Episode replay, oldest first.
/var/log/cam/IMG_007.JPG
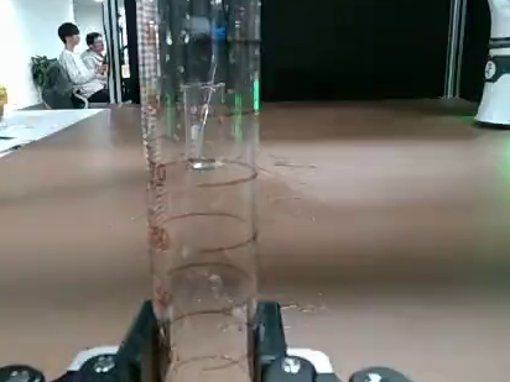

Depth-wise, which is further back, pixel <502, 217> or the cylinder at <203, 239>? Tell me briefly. Looks like pixel <502, 217>.
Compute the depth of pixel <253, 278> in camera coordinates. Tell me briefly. 136 millimetres, roughly.
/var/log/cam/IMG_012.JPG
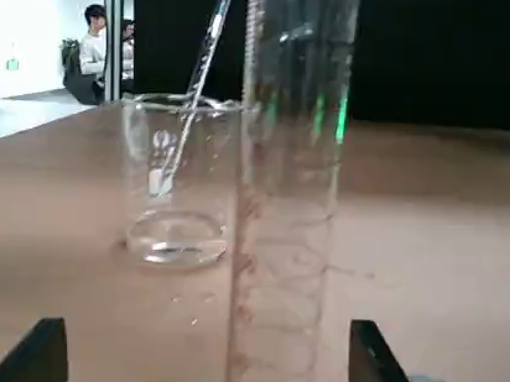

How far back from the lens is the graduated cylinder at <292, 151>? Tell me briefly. Approximately 136 millimetres.
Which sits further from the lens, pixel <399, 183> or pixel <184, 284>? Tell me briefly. Pixel <399, 183> is the more distant one.
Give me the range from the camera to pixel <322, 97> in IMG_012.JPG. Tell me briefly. Close to 131 millimetres.
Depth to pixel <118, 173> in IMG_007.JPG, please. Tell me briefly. That's 678 millimetres.
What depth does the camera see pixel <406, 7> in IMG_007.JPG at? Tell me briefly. It's 1625 millimetres away.
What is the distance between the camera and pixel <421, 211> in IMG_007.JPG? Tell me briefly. 507 millimetres from the camera.
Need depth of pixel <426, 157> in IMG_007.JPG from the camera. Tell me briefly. Its depth is about 753 millimetres.
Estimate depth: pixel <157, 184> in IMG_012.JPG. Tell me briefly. About 355 millimetres from the camera.
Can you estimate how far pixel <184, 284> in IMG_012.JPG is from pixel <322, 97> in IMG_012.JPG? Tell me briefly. 233 millimetres or so.
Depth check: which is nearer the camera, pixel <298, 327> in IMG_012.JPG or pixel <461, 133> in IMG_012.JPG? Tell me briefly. pixel <298, 327> in IMG_012.JPG
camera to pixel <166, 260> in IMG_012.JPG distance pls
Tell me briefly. It's roughly 362 millimetres from the lens.
